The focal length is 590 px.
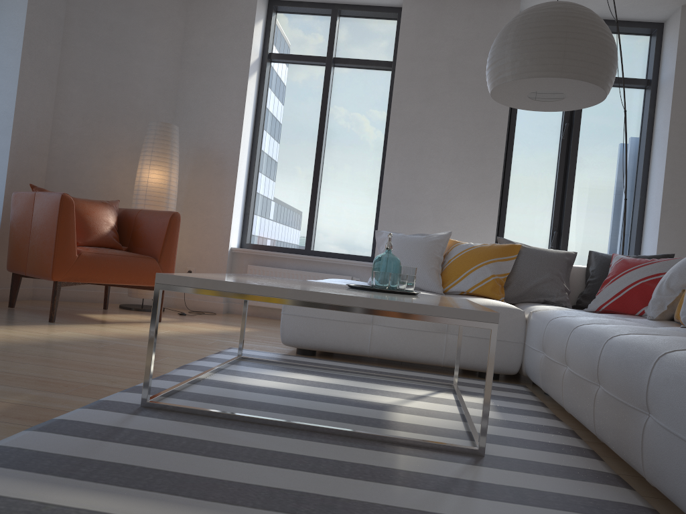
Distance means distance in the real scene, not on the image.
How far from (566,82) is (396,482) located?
199 centimetres

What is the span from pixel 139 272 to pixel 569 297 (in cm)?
290

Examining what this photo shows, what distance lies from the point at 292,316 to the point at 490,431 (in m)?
1.51

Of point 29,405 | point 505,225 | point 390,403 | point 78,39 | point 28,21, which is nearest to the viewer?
point 29,405

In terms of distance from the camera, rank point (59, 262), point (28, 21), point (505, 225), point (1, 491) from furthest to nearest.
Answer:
1. point (505, 225)
2. point (28, 21)
3. point (59, 262)
4. point (1, 491)

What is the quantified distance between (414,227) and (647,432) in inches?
144

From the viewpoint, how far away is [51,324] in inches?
139

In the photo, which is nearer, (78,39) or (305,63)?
(78,39)

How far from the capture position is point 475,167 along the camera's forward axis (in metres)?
5.07

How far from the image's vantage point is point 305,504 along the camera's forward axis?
128 centimetres

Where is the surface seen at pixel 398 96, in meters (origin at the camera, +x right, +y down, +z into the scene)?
(0.49, -1.39, 5.16)

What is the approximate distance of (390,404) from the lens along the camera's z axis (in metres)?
2.34

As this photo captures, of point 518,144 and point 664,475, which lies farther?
point 518,144

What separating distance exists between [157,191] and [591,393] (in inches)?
148

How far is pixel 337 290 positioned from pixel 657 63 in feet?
14.9

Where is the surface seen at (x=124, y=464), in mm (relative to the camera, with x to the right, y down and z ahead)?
(-512, 487, 1390)

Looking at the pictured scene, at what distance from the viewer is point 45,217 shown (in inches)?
144

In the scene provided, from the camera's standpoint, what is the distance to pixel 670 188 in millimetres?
4888

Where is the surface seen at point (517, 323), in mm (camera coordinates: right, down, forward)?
(942, 360, 3206)

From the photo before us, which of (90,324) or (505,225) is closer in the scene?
(90,324)

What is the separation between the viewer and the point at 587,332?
7.20 ft

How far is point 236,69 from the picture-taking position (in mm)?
5336

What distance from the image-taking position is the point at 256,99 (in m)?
5.65
